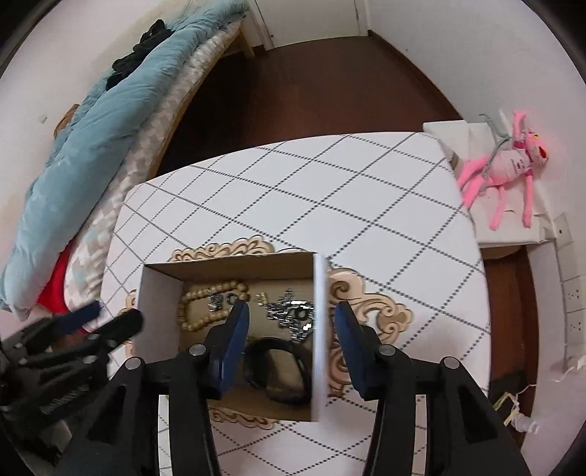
Q1. Which sits closer to the camera, the surface at column 372, row 393 or the box near column 321, row 330, in this frame?
A1. surface at column 372, row 393

Q2. I'd like the distance from the camera to the surface at column 214, row 248. [cm] Leave out the unit.
A2. 26.4

Q3. Which one's nearer, the surface at column 115, row 330 or the surface at column 253, row 233?
A3. surface at column 115, row 330

Q4. What is the Euclidean distance between the box near column 321, row 330 and the surface at column 214, row 248? [cm] Leave out the unit.
A4. 17.8

Q5. Less than 50 cm between the lens and the surface at column 419, row 143? Reply YES or NO.
A5. YES

Q6. Where along the depth axis is the surface at column 263, row 288, counting from the camera? [cm] Leave out the unit.
A6. 23.0

